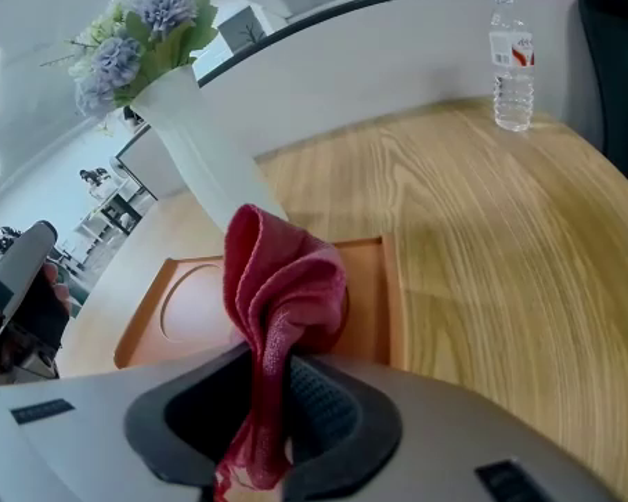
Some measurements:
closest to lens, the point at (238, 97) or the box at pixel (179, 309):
the box at pixel (179, 309)
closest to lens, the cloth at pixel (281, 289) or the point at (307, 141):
the cloth at pixel (281, 289)
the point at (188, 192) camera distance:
57.7 centimeters
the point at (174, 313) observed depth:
17.1 centimeters
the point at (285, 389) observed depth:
9.4 centimeters
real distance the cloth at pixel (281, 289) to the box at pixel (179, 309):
13.9 centimeters
